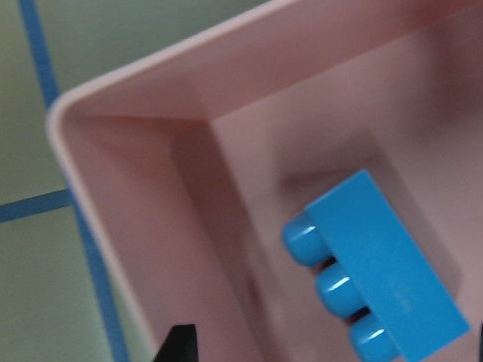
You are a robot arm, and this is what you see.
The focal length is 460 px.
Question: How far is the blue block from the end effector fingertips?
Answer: 0.079 metres

